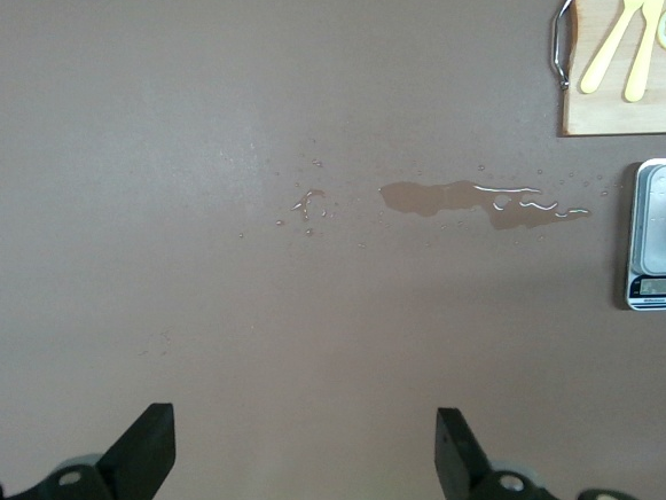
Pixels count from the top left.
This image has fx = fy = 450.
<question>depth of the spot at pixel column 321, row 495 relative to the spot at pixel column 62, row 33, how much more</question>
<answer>0.097 m</answer>
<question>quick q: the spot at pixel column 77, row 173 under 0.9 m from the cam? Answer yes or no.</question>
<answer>yes</answer>
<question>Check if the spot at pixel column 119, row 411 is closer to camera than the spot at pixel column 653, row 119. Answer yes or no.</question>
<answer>no</answer>
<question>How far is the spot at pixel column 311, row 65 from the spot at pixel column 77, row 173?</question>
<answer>0.354 m</answer>
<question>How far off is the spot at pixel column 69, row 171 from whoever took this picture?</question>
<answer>0.615 m</answer>
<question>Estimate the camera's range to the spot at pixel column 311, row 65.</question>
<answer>0.586 m</answer>
